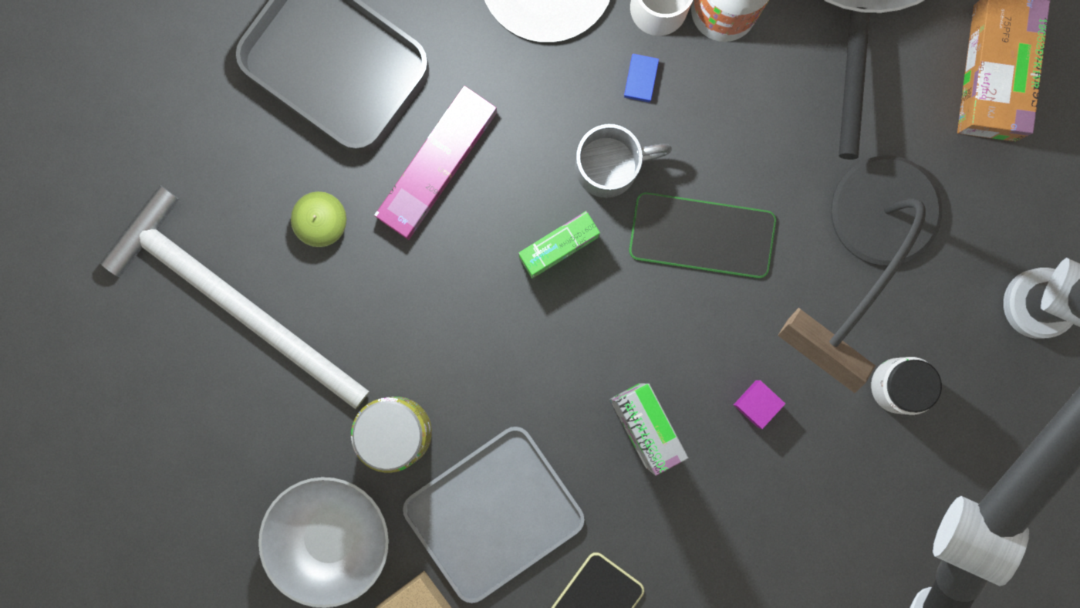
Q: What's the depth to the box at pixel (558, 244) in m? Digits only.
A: 2.0
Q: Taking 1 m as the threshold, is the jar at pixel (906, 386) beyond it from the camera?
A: yes
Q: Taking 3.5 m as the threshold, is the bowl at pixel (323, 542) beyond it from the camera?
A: no
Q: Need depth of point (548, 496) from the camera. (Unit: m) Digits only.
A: 2.0
